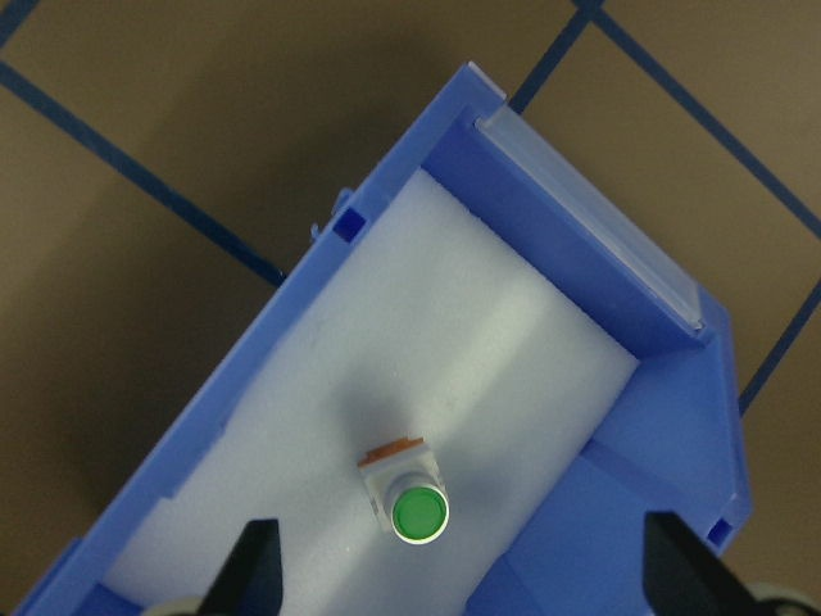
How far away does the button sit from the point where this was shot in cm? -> ~30.2 centimeters
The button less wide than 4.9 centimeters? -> Yes
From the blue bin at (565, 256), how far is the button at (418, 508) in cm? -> ~15.5 centimeters
